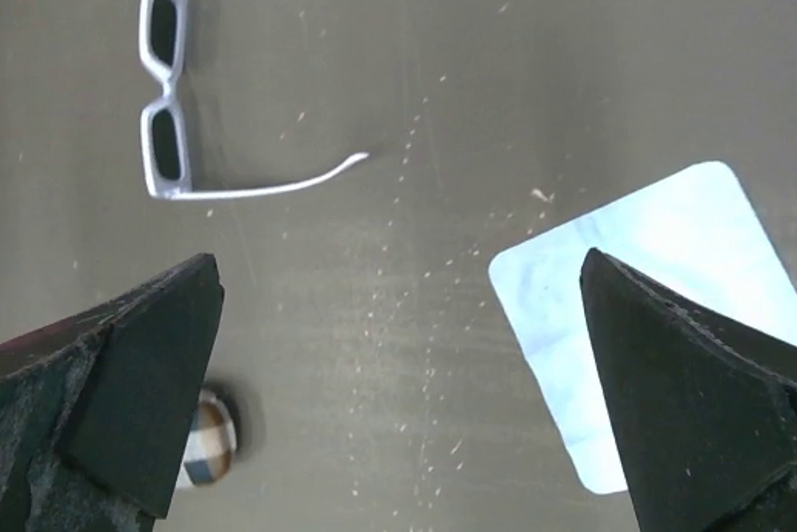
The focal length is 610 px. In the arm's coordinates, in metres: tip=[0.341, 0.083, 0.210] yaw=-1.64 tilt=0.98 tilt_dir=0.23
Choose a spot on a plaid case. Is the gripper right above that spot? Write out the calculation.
Plaid case: at (210, 447)
Spot straight below the gripper: (552, 235)
Error right in the image ≈ -0.212 m
Error up in the image ≈ -0.139 m
Image right, in the arm's axes = (cos(yaw), sin(yaw)) = (cos(-1.64), sin(-1.64)) = (-0.069, -0.998)
Image up, in the arm's axes = (-sin(yaw), cos(yaw)) = (0.998, -0.069)
Move = error right × image right + error up × image up = -0.212 × (-0.069, -0.998) + (-0.139) × (0.998, -0.069) = (-0.124, 0.221) m
Goal = tip + move = (0.341, 0.083) + (-0.124, 0.221) = (0.217, 0.304) m
Distance to move = √((-0.124)² + 0.221²) = 0.253 m
Lined up (within 0.02 m)? 0.253 ≥ 0.02, so no
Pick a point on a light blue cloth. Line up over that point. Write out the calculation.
Light blue cloth: at (689, 230)
Spot straight below the gripper: (552, 235)
Error right in the image ≈ 0.069 m
Error up in the image ≈ 0.004 m
Image right, in the arm's axes = (cos(yaw), sin(yaw)) = (cos(-1.64), sin(-1.64)) = (-0.069, -0.998)
Image up, in the arm's axes = (-sin(yaw), cos(yaw)) = (0.998, -0.069)
Move = error right × image right + error up × image up = 0.069 × (-0.069, -0.998) + 0.004 × (0.998, -0.069) = (-0.001, -0.069) m
Goal = tip + move = (0.341, 0.083) + (-0.001, -0.069) = (0.340, 0.014) m
Distance to move = √((-0.001)² + (-0.069)²) = 0.069 m
Lined up before moving (within 0.02 m)? 0.069 ≥ 0.02, so no
